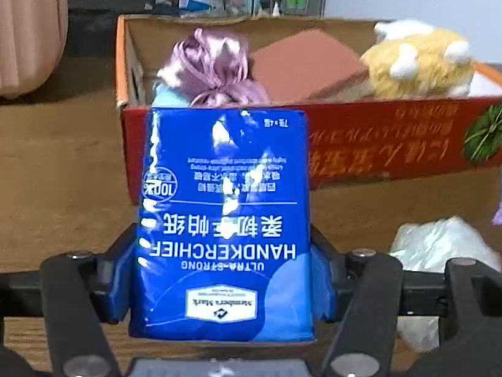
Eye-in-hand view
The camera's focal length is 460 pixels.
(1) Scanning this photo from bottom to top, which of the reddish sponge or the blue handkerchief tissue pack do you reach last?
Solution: The reddish sponge.
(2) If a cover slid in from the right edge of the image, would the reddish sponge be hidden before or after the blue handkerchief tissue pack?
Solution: Before.
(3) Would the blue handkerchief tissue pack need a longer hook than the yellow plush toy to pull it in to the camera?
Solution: No.
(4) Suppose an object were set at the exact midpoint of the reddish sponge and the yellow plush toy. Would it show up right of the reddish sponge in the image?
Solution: Yes.
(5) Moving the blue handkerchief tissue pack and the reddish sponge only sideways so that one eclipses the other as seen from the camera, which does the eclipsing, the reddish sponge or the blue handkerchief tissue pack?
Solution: The blue handkerchief tissue pack.
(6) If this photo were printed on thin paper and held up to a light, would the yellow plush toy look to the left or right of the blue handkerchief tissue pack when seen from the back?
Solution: Left.
